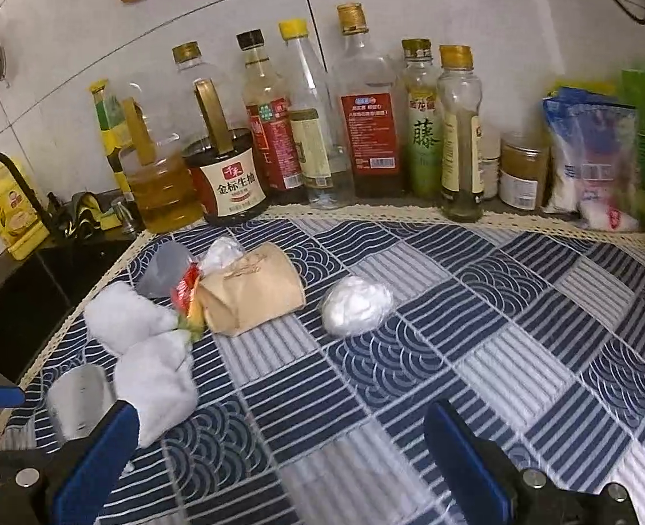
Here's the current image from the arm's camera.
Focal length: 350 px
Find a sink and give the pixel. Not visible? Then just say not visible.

(14, 305)

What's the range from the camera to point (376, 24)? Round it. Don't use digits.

Thirty-seven centimetres.

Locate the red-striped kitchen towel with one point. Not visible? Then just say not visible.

not visible

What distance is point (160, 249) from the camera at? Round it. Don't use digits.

Thirty-five centimetres.

